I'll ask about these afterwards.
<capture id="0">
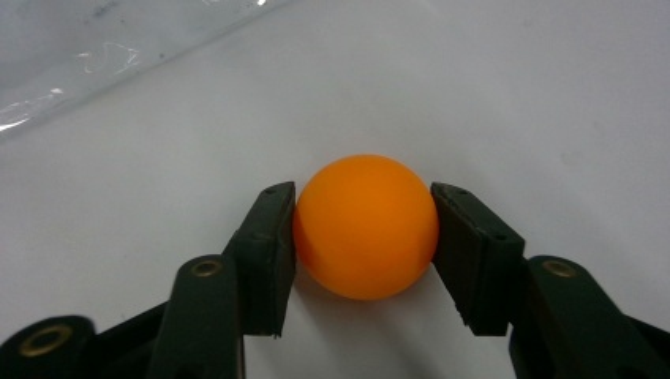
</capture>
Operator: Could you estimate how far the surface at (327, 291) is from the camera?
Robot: Approx. 10.8 cm.
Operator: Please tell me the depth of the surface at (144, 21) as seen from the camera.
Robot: Approx. 13.9 cm.
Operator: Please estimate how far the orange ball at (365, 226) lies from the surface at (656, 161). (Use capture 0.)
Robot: Approx. 12.8 cm.
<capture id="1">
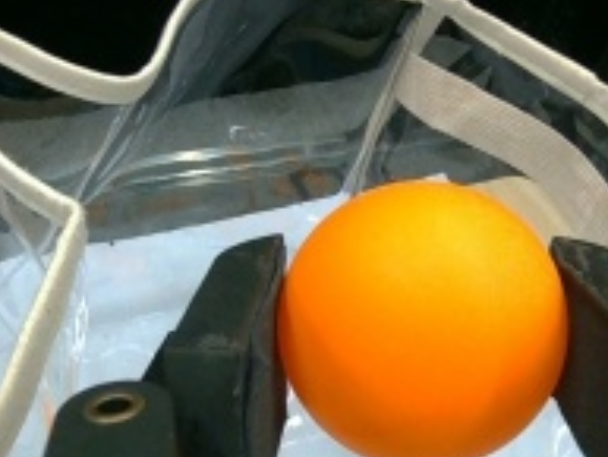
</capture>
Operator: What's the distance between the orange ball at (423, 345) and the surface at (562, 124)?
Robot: Approx. 23.6 cm.
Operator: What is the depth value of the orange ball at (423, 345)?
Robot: Approx. 7.0 cm.
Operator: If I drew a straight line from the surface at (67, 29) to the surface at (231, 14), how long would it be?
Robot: Approx. 99.6 cm.
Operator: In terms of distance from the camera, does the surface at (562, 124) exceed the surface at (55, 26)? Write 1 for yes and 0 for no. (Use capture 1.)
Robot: 0
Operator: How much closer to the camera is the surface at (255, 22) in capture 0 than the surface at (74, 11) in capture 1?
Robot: 100.5 cm.
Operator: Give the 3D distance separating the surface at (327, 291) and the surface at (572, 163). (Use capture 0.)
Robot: Approx. 10.1 cm.
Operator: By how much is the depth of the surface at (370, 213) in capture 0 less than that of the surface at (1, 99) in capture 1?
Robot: 17.7 cm.
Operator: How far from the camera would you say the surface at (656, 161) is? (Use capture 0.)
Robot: Approx. 12.8 cm.
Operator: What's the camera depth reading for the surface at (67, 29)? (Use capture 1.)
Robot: Approx. 117.5 cm.
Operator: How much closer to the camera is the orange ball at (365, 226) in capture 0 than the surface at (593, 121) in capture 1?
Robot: 19.0 cm.
